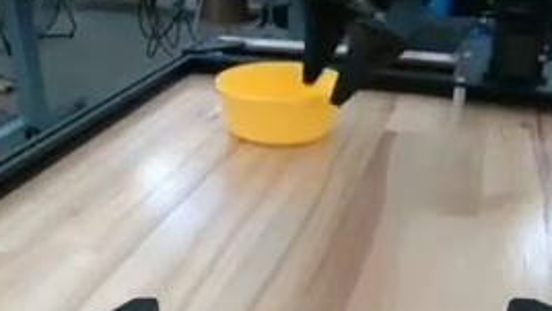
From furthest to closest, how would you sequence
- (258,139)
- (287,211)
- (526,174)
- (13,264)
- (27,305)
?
1. (258,139)
2. (526,174)
3. (287,211)
4. (13,264)
5. (27,305)

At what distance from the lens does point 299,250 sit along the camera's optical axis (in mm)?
426

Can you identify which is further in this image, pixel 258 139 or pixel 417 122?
pixel 417 122

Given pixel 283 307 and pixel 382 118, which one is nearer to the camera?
pixel 283 307

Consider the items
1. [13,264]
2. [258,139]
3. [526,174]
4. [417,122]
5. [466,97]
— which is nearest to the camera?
[13,264]

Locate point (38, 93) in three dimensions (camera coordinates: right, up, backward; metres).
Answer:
(-0.964, 0.246, -2.741)

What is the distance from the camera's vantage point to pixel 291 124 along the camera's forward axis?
1.901ft

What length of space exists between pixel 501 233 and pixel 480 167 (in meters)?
0.109

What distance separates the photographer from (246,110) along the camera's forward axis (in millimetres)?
583

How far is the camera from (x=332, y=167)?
0.545 m

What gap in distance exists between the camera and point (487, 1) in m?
0.677

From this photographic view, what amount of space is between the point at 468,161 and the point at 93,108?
340mm

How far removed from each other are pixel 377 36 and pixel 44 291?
29.6 cm

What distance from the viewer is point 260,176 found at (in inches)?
20.86

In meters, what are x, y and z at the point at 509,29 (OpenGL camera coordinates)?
(0.235, 0.125, -0.683)

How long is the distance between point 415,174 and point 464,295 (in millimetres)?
170

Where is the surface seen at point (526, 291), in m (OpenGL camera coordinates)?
(0.148, -0.080, -0.386)

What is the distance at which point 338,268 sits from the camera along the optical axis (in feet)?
1.331

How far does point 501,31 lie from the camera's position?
2.255ft

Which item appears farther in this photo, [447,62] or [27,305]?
[447,62]

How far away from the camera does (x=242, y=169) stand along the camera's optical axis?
538mm

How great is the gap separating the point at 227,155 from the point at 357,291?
215 millimetres

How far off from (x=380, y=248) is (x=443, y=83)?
338 millimetres
